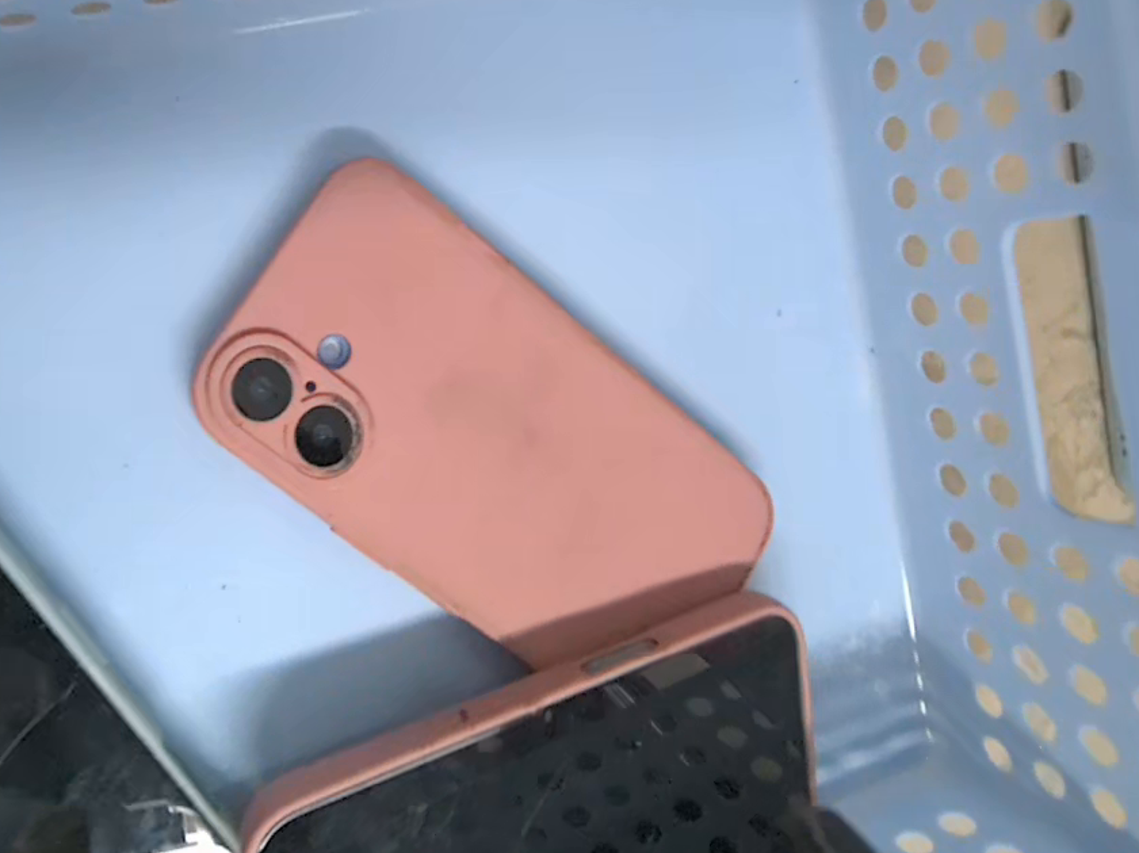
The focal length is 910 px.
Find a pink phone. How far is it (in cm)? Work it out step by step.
Position in the image: (401, 381)
Edges: (263, 270), (697, 603)
Size in pixels = sqrt((697 - 263)^2 + (603 - 270)^2) = 547 px
Real size ≈ 13.5 cm
Depth = focal length * real size / size in pixels = 910 * 13.5 / 547 = 22.5 cm
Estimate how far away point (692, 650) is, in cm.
22.3
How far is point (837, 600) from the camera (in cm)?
25.6
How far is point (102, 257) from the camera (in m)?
0.202
